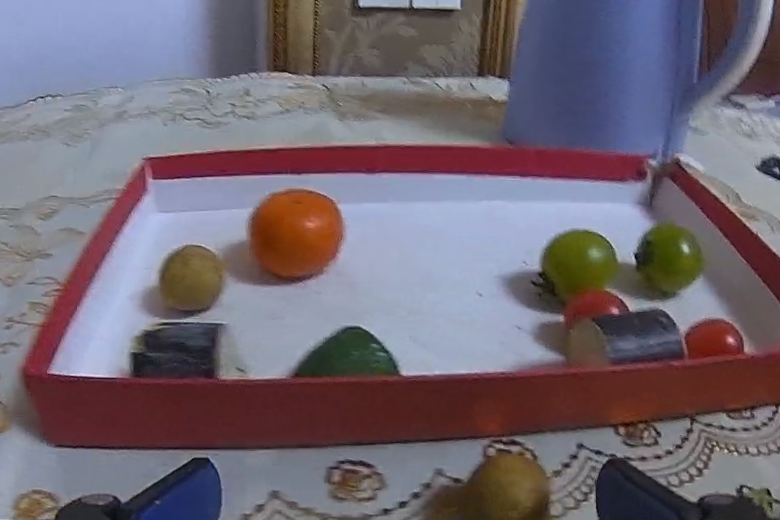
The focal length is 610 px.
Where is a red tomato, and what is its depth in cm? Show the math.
Location: (596, 301)
Endpoints: (563, 313), (619, 297)
Span in pixels = √((619 - 563)² + (313 - 297)²) = 58 px
True span ≈ 2.3 cm
Depth = focal length × true span / span in pixels = 610 × 2.3 / 58 = 24.2 cm
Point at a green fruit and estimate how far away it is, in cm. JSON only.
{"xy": [668, 257], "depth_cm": 26.4}
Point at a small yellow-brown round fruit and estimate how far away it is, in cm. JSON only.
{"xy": [190, 283], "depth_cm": 23.1}
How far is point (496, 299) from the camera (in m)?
0.266
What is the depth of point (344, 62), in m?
0.848
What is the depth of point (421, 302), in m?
0.260
